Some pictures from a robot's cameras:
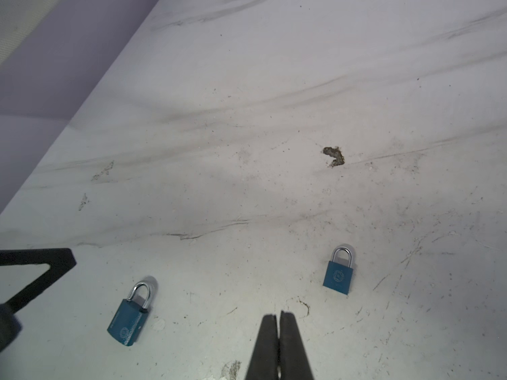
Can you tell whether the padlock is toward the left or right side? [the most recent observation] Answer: Left
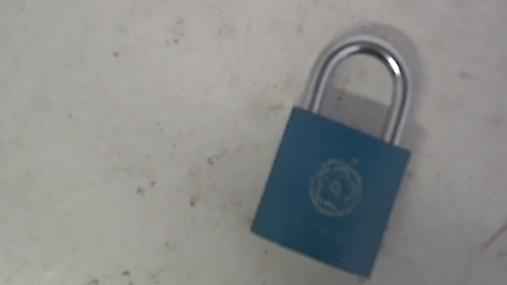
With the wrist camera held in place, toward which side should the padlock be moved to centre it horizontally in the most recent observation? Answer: Left
